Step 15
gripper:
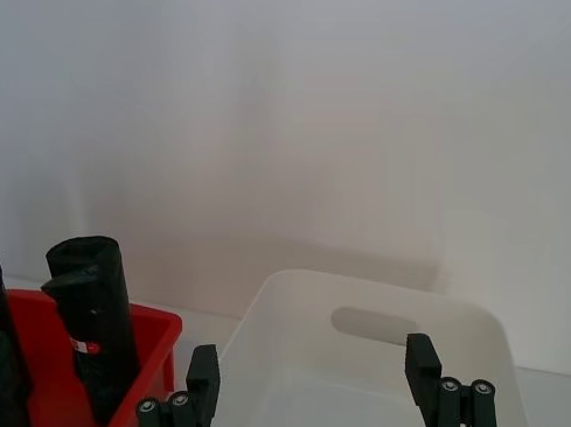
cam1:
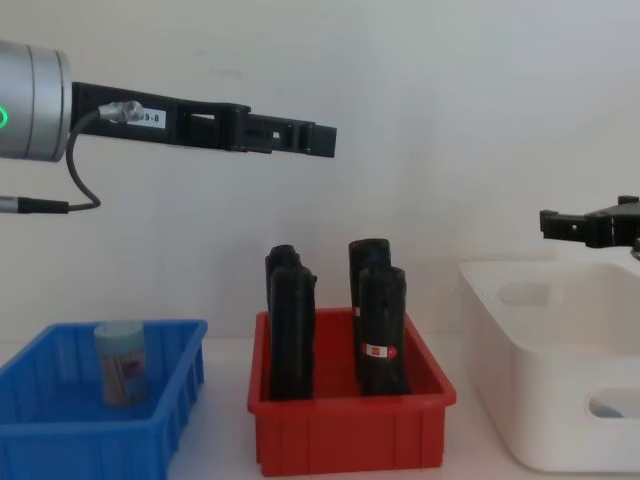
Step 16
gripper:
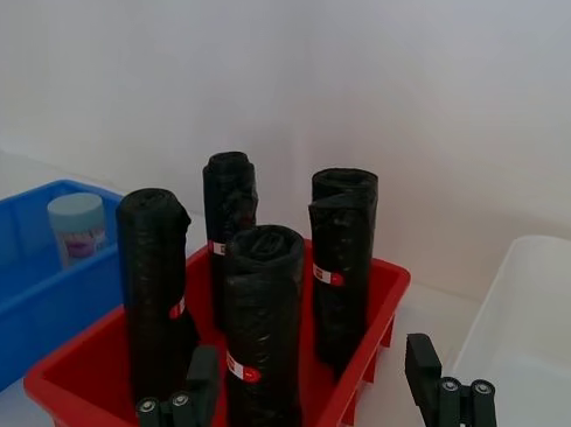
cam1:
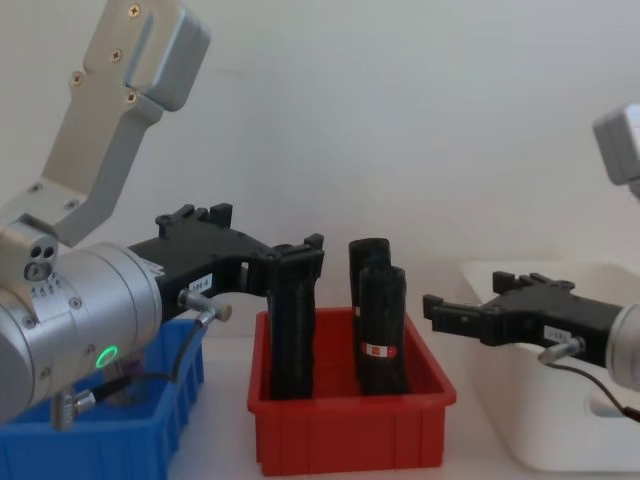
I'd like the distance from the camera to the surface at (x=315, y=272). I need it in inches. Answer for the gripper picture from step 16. 13.7 inches
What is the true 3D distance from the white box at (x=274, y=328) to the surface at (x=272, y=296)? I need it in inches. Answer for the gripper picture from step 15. 1.3 inches
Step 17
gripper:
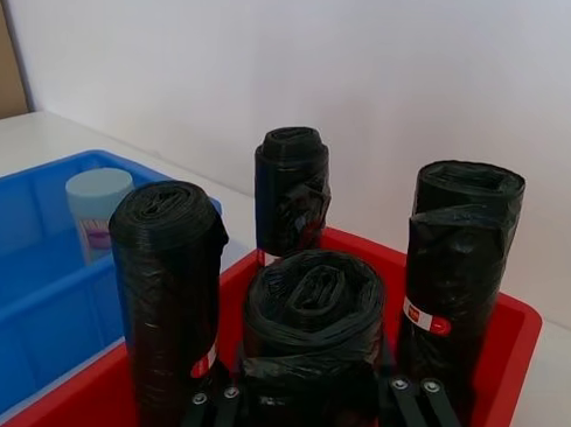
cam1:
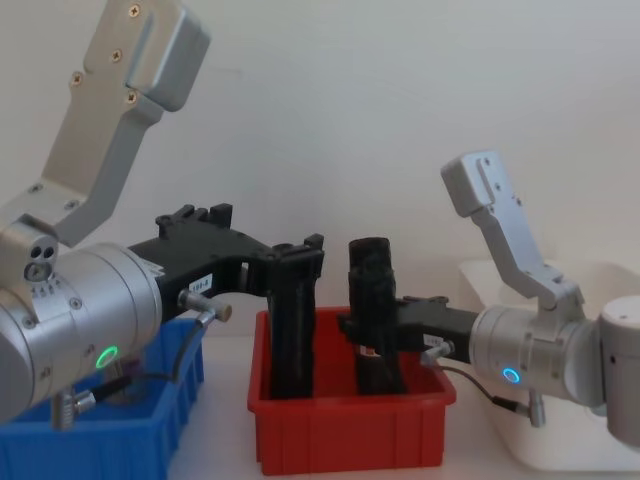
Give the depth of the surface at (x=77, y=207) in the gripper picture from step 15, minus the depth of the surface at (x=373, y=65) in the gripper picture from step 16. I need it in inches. 2.7 inches
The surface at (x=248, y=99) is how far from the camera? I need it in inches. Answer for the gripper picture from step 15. 15.9 inches
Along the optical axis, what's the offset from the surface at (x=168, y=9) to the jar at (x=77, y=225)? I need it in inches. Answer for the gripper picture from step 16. -3.1 inches
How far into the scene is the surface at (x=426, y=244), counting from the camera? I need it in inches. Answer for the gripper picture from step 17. 8.0 inches
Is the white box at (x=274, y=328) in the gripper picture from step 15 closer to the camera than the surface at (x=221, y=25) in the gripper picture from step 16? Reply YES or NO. YES
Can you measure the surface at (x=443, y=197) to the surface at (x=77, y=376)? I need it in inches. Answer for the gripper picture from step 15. 13.1 inches
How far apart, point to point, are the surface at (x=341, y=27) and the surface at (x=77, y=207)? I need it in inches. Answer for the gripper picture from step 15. 13.1 inches
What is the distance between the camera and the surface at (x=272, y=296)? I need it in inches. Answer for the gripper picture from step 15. 15.4 inches
